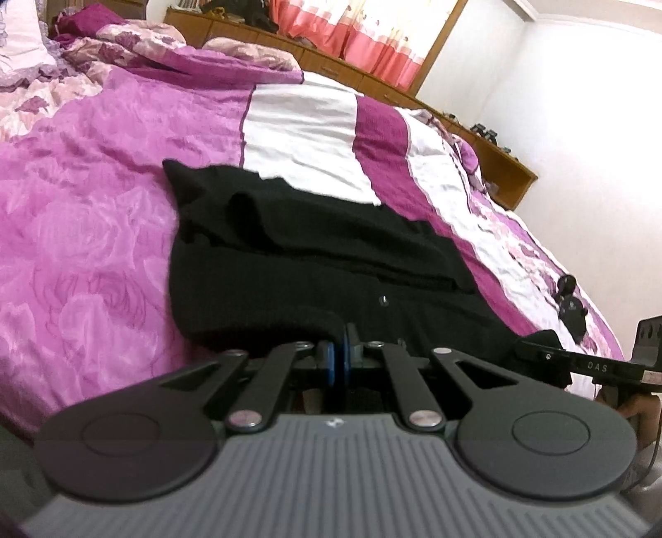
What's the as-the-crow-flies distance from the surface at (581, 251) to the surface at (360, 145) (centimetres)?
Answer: Close to 179.9 cm.
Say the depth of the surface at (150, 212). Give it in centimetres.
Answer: Somewhere near 27.7 cm.
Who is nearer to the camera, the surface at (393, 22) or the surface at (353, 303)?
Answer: The surface at (353, 303) is in front.
